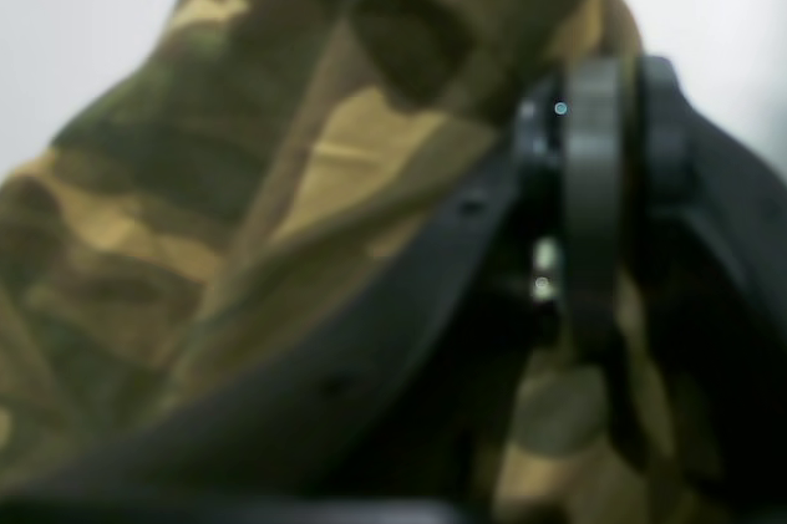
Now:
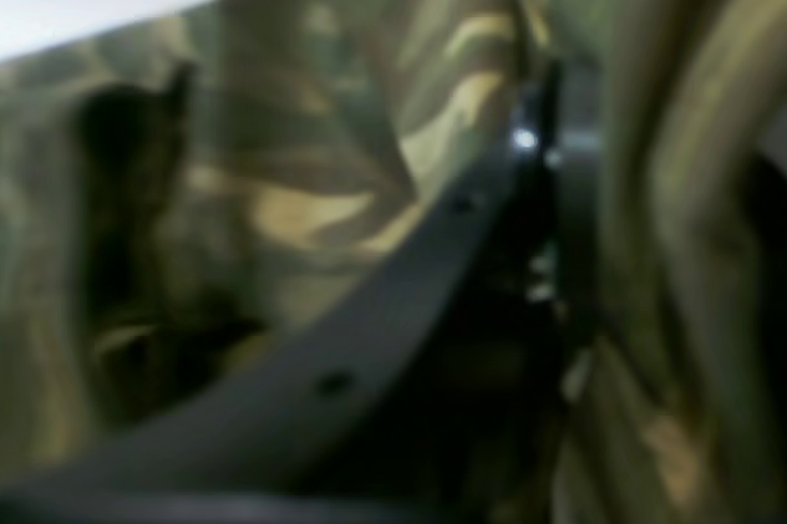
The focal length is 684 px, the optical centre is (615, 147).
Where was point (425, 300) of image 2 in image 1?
on the gripper
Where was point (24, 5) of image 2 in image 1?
out of view
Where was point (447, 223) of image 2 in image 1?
on the gripper
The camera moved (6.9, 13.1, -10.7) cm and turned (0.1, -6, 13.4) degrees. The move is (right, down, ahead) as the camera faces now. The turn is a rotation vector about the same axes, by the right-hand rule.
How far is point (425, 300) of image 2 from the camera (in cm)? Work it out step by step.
Match in image 1: it moves with the camera, so can't triangulate
Estimated depth ≈ 6.8 cm
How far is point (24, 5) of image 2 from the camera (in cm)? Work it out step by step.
Match in image 1: out of view, so can't triangulate
Estimated depth ≈ 29.6 cm
